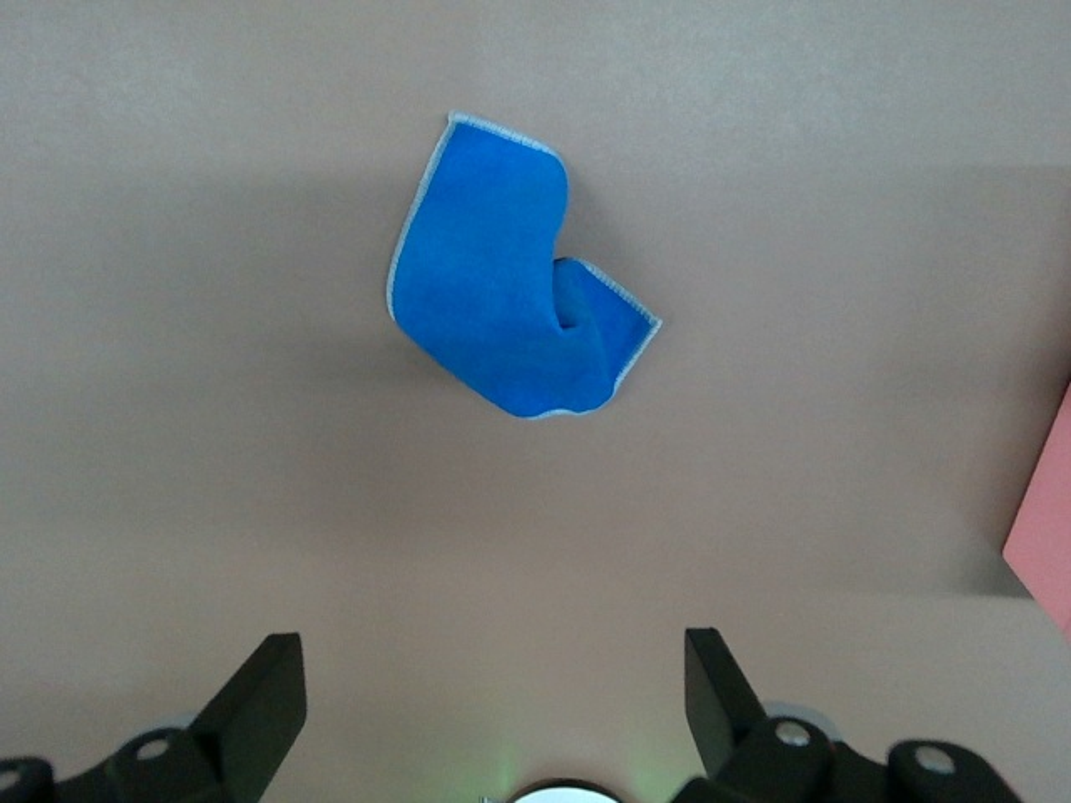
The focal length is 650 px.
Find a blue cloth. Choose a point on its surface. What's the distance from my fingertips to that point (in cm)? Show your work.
Where the fingertips would meet: at (496, 639), depth ≈ 16.4 cm
Blue cloth: at (541, 333), depth ≈ 38.5 cm
Ahead = object depth − fingertip depth = 38.5 − 16.4 = 22.1 cm
Right of the fingertips ≈ 1.2 cm
Down from the fingertips ≈ -10.2 cm
Distance = √(ahead² + right² + down²) = √(22.1² + 1.2² + (-10.2)²) = 24.4 cm
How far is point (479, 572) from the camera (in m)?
0.551
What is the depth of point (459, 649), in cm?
58.6
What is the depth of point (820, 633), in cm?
55.4
